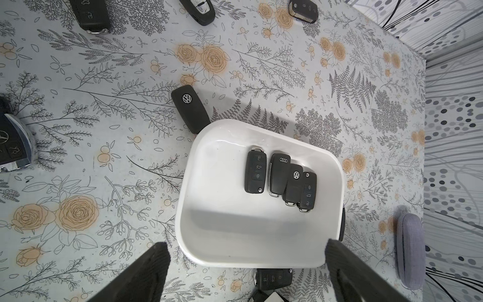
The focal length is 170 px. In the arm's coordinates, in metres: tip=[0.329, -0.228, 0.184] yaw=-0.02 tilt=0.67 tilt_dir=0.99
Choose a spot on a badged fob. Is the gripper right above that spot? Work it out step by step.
Badged fob: at (187, 101)
Going straight down, the gripper lands at: (200, 198)
Offset right in the image ≈ -0.023 m
Offset up in the image ≈ 0.130 m
Image right, in the arm's axes = (cos(yaw), sin(yaw)) = (cos(-0.02), sin(-0.02)) = (1.000, -0.020)
Image up, in the arm's axes = (-sin(yaw), cos(yaw)) = (0.020, 1.000)
Move = offset right * image right + offset up * image up = -0.023 * (1.000, -0.020) + 0.130 * (0.020, 1.000) = (-0.020, 0.130) m
Goal = tip + move = (0.329, -0.228) + (-0.020, 0.130) = (0.309, -0.098) m
Length of the move = sqrt((-0.020)^2 + 0.130^2) = 0.132 m
Lined up (within 0.02 m)? 0.132 >= 0.02, so no
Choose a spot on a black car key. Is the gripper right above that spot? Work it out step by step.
Black car key: at (255, 168)
Going straight down, the gripper lands at: (200, 198)
Offset right in the image ≈ 0.083 m
Offset up in the image ≈ 0.041 m
Image right, in the arm's axes = (cos(yaw), sin(yaw)) = (cos(-0.02), sin(-0.02)) = (1.000, -0.020)
Image up, in the arm's axes = (-sin(yaw), cos(yaw)) = (0.020, 1.000)
Move = offset right * image right + offset up * image up = 0.083 * (1.000, -0.020) + 0.041 * (0.020, 1.000) = (0.084, 0.039) m
Goal = tip + move = (0.329, -0.228) + (0.084, 0.039) = (0.413, -0.189) m
Length of the move = sqrt(0.084^2 + 0.039^2) = 0.093 m
Lined up (within 0.02 m)? 0.093 >= 0.02, so no
